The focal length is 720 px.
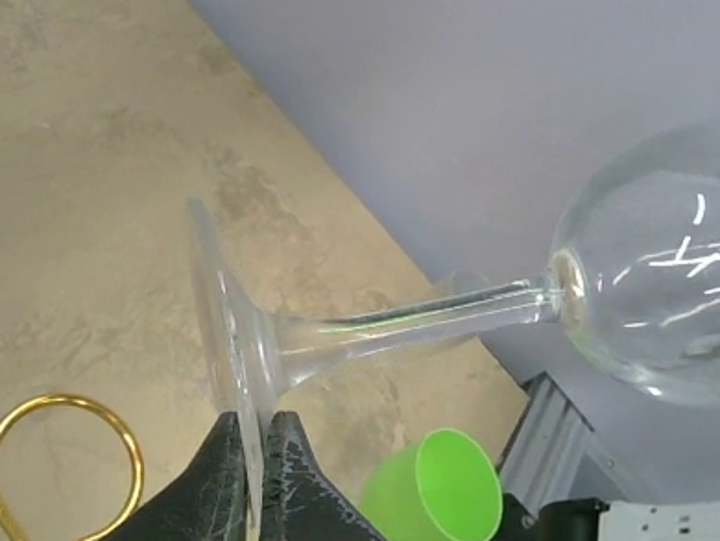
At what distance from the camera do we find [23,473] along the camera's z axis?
0.488 metres

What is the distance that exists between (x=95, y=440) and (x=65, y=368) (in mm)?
62

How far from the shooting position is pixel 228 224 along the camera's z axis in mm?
728

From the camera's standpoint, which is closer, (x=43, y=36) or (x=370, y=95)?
(x=43, y=36)

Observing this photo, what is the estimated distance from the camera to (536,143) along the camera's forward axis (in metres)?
0.782

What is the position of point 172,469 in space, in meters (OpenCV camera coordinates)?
(-0.151, 0.160, 0.560)

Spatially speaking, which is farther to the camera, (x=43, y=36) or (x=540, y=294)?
(x=43, y=36)

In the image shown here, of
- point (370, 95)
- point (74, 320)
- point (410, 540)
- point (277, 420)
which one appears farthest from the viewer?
point (370, 95)

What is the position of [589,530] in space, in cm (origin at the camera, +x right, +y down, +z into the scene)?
(19.2, 21.9, 60.8)

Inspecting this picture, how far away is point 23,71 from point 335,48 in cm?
34.5

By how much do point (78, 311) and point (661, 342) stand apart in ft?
1.685

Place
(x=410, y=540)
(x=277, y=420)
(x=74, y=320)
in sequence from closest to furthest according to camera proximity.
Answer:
(x=277, y=420), (x=410, y=540), (x=74, y=320)

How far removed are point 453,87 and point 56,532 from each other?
1.919 ft

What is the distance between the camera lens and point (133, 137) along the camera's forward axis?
70.5 cm

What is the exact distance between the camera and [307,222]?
80.3cm

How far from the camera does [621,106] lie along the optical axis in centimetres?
72.8

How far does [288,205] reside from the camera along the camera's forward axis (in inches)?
31.38

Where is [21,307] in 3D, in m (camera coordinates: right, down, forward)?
(-0.268, 0.029, 0.547)

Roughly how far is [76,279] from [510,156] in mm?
473

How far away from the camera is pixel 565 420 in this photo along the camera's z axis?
0.909 m

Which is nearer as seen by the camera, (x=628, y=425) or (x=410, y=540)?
(x=410, y=540)

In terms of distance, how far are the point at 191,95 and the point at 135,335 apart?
312 mm

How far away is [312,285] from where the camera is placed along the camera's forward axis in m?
0.761
